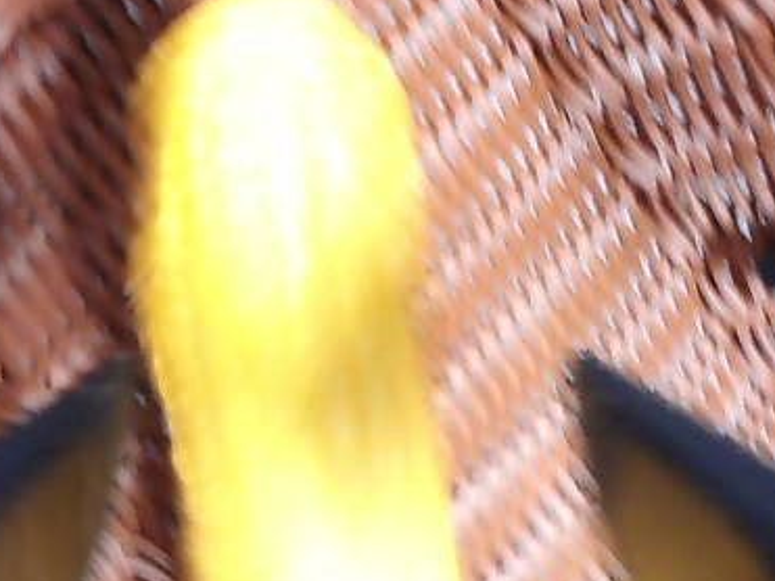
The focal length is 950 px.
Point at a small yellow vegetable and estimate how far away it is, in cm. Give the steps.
Pixel: (287, 320)
Opposite edges: (146, 355), (416, 328)
Span in pixels = √((416 - 146)² + (355 - 328)²) = 271 px
True span ≈ 5.4 cm
Depth = focal length × true span / span in pixels = 950 × 5.4 / 271 = 18.9 cm
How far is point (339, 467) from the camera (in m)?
0.179
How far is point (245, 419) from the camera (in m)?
0.178
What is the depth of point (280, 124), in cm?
18.3
